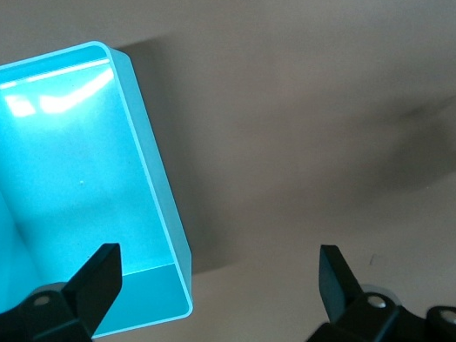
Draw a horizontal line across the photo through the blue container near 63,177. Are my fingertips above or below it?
Below.
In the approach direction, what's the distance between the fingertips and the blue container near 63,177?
280 mm.
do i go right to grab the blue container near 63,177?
No.
